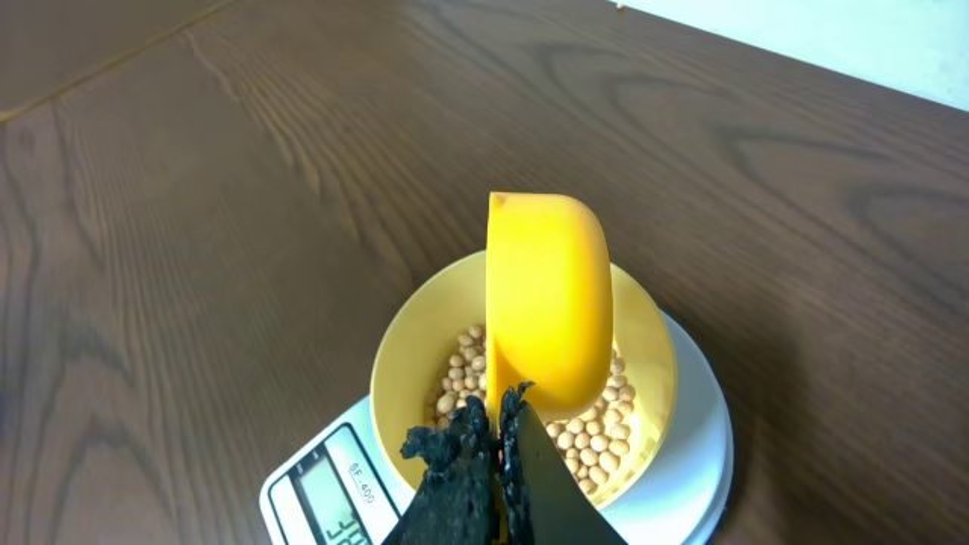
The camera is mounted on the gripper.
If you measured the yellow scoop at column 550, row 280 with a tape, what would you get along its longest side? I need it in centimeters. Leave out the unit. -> 5.5
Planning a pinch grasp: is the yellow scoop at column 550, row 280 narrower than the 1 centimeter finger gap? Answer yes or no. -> no
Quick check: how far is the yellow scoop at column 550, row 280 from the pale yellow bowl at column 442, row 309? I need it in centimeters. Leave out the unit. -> 12.9
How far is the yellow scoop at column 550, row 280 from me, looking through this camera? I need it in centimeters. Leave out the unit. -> 11.1
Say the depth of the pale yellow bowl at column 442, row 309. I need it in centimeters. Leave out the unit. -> 23.4
